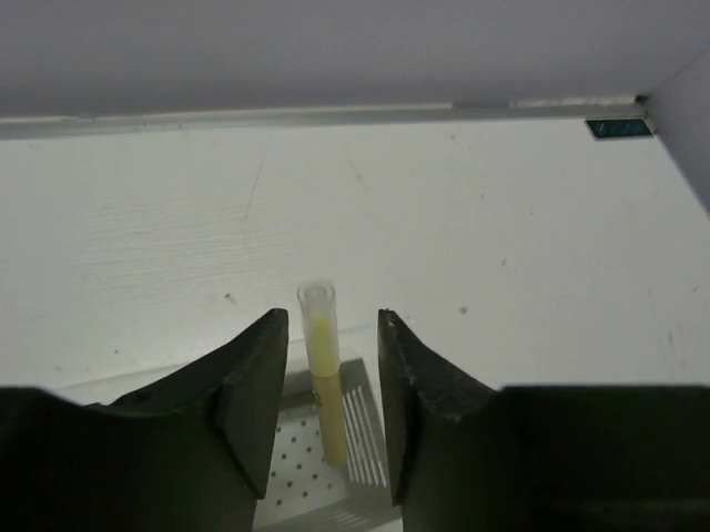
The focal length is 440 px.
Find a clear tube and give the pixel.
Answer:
[316,327]

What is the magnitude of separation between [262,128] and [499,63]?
0.906 feet

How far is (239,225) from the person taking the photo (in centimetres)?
37.8

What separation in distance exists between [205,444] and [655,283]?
0.538 metres

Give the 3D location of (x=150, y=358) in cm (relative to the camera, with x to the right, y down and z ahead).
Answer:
(-14.3, 6.5, 31.6)

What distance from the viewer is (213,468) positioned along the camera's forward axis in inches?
2.81

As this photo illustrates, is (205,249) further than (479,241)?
No

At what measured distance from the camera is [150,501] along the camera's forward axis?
0.056 m

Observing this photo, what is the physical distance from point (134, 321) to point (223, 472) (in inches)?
11.13

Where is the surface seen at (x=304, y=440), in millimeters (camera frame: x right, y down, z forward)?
(-29, 117, 299)

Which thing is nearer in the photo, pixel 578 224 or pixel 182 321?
pixel 182 321

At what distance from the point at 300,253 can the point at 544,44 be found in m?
0.361

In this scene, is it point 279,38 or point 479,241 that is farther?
point 479,241

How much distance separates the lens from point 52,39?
32.7 centimetres

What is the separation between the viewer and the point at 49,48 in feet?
1.091

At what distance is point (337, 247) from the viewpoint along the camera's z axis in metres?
0.392

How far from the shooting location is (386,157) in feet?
1.474

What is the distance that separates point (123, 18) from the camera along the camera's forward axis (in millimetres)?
326
